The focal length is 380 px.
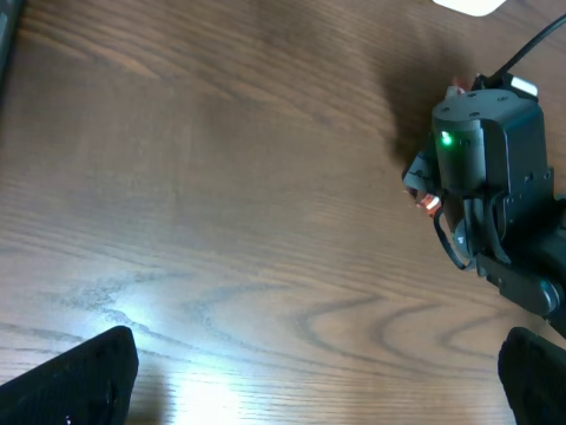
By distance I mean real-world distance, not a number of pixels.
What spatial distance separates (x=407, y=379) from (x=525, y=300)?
0.849ft

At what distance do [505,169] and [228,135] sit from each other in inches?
10.44

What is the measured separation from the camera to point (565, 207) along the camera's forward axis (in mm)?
260

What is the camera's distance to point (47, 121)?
36.6 cm

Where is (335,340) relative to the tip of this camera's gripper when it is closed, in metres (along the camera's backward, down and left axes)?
(-0.337, 0.112, -0.053)

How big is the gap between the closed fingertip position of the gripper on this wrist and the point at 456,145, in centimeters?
21.3

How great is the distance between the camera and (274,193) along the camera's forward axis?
414mm

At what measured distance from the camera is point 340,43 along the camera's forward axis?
430 millimetres

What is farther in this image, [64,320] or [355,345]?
[355,345]

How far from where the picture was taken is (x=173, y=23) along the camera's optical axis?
38.9 cm

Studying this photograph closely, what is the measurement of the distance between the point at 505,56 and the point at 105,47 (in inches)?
18.85

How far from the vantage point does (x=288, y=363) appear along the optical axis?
42.0 centimetres

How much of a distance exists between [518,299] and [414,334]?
0.745 ft

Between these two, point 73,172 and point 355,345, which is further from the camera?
point 355,345

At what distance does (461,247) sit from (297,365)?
0.227 meters

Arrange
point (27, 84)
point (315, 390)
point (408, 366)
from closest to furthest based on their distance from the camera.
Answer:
point (27, 84) → point (315, 390) → point (408, 366)

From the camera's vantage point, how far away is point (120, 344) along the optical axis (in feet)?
0.327

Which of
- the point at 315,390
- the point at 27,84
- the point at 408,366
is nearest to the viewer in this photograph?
the point at 27,84

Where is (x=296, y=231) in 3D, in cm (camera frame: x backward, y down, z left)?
(-42.0, 2.1, -1.6)

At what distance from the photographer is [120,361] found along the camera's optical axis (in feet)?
0.321

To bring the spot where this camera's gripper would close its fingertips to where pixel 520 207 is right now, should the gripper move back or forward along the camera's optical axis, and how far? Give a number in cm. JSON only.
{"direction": "forward", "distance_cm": 15.3}

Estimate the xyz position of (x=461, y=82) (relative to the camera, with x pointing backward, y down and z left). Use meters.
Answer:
(-0.468, -0.166, -0.227)

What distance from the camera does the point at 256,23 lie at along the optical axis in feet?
1.339

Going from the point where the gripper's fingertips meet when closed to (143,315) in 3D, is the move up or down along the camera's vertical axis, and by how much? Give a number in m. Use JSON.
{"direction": "down", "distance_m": 0.067}

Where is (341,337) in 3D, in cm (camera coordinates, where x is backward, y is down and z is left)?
(-43.4, 14.2, -6.7)

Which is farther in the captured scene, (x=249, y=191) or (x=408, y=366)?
(x=408, y=366)

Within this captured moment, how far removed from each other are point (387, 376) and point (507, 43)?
0.459m
